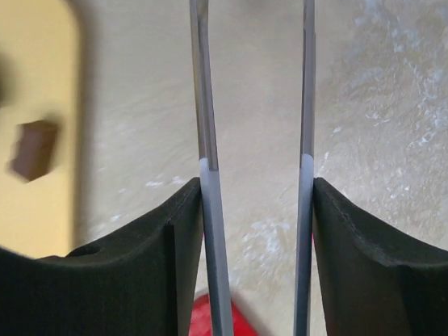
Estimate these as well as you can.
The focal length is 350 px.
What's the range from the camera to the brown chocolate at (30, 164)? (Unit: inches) 8.5
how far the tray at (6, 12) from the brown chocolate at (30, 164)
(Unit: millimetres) 94
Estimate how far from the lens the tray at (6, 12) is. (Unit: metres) 0.212
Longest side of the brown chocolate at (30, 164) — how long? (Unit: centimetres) 3.8
